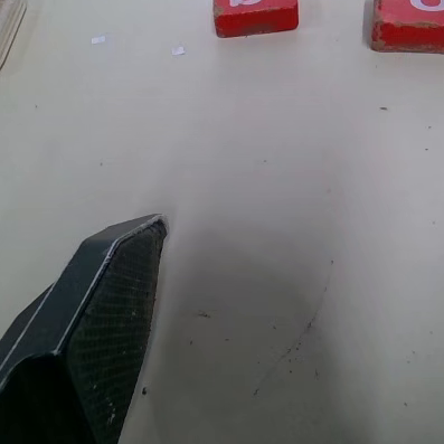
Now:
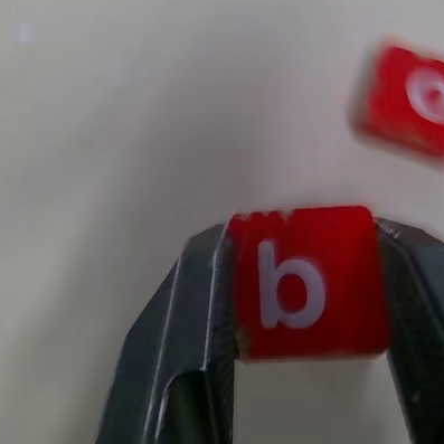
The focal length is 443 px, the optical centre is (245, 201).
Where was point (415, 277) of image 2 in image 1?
on the gripper
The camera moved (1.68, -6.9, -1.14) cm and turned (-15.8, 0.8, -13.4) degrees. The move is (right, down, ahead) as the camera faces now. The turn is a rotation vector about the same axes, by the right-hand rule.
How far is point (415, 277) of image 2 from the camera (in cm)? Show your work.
Same point in image 1: it moves with the camera, so can't triangulate
Estimated depth ≈ 7.0 cm
